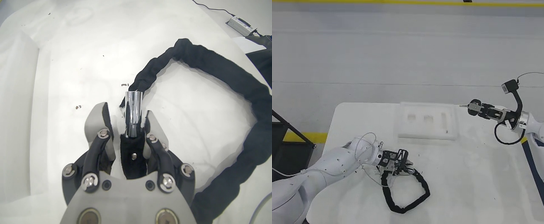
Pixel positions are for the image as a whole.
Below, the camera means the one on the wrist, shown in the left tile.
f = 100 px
[request] Using depth, how far is the lock at (x=133, y=99) from the spot at (x=198, y=7) in millimeters? A rough figure will do.
[reply] 273mm
[request] Using depth, how far is the spot at (x=174, y=87) from the spot at (x=59, y=60) in millimeters? A rough figure will do.
[reply] 225mm
[request] Using depth, how far is the spot at (x=142, y=75) from the spot at (x=132, y=193) in millimeters? A rough figure will do.
[reply] 131mm
[request] Using depth, how far is the spot at (x=80, y=147) from the spot at (x=113, y=14) in millimeters? A rough figure will do.
[reply] 287mm
